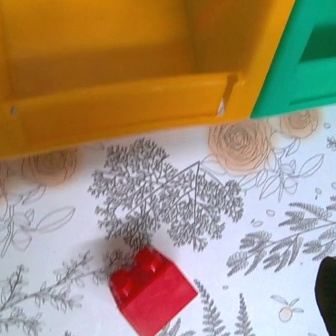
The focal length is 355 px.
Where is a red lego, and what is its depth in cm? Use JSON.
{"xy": [154, 292], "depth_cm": 15.6}
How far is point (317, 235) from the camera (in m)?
0.208
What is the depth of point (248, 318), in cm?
19.5
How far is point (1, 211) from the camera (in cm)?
17.3
